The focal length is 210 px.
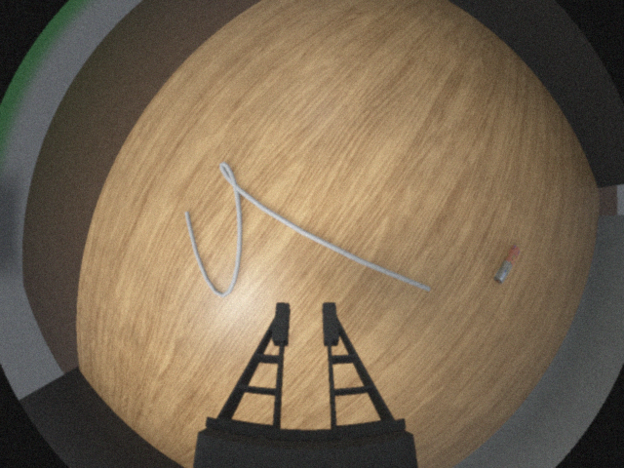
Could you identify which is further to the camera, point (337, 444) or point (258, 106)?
point (258, 106)

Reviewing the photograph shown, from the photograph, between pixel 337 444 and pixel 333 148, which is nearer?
pixel 337 444

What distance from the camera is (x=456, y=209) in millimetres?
181

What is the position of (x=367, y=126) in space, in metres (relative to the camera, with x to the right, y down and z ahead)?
(0.054, -0.106, 0.183)

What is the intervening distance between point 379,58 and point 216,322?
35.3 cm

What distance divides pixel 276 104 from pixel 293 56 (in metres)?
0.077

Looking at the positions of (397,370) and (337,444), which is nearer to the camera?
(337,444)

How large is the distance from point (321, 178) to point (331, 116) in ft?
0.218

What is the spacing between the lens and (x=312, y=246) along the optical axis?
0.186 metres

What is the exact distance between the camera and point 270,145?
18.6 cm

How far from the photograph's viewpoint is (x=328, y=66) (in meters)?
0.182

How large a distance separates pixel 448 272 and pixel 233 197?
0.229 meters

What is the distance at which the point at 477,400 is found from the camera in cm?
18.3

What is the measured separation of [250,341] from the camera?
19.0 centimetres

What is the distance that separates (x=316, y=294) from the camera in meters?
0.187

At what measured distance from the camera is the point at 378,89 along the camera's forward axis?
0.594 ft

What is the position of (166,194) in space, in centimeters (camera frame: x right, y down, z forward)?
(-16.1, -4.4, 19.0)
